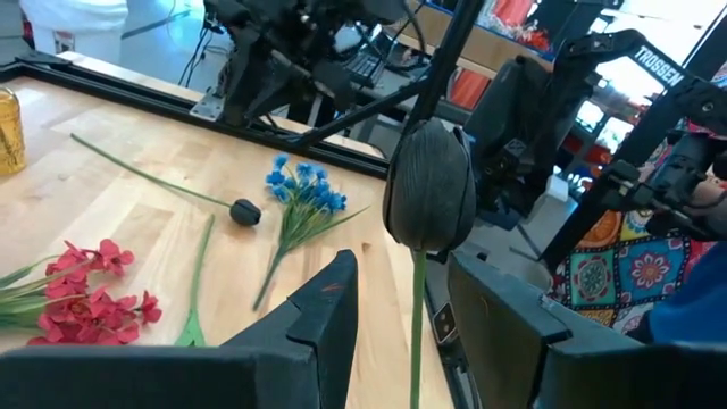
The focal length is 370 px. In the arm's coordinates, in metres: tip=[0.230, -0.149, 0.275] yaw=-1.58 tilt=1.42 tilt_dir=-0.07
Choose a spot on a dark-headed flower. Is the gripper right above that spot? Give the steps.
Dark-headed flower: pixel (429, 186)
Where the gripper would land: below the picture
Gap right in the picture ≈ 0.004 m
Gap up in the picture ≈ 0.024 m
Picture right, in the arm's axes = (cos(yaw), sin(yaw)) = (cos(-1.58), sin(-1.58)) = (-0.009, -1.000)
Picture up, in the arm's axes = (-sin(yaw), cos(yaw)) = (1.000, -0.009)
Move = gap right * picture right + gap up * picture up = 0.004 * (-0.009, -1.000) + 0.024 * (1.000, -0.009) = (0.024, -0.004) m
New position = tip + move = (0.230, -0.149) + (0.024, -0.004) = (0.254, -0.153) m
Distance to move = sqrt(0.024^2 + (-0.004)^2) = 0.024 m
Lined up (within 0.02 m)? 0.024 >= 0.02, so no
